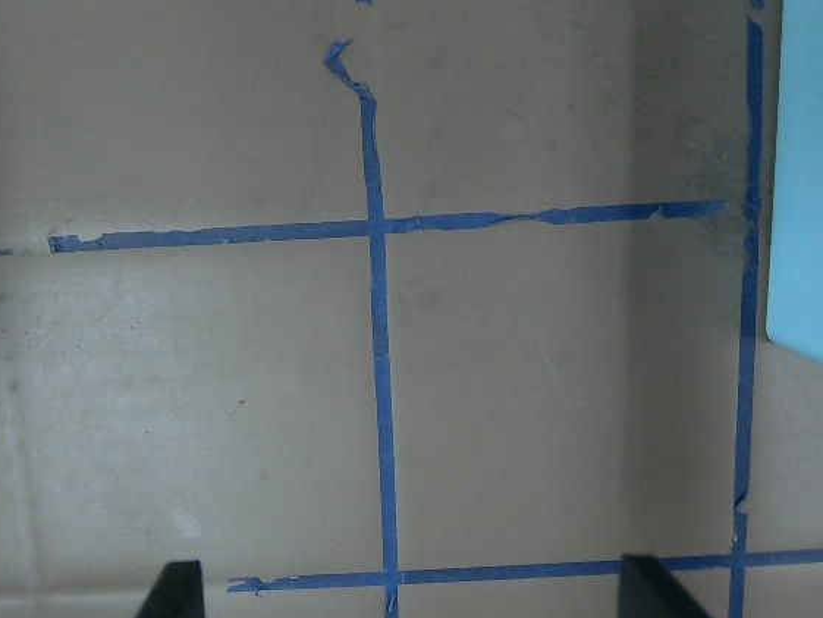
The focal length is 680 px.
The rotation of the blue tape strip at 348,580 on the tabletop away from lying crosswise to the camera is 2 deg.
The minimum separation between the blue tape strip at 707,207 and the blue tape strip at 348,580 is 23.5 centimetres.
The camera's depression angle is 81 deg.
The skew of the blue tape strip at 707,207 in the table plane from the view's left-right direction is 2 deg.
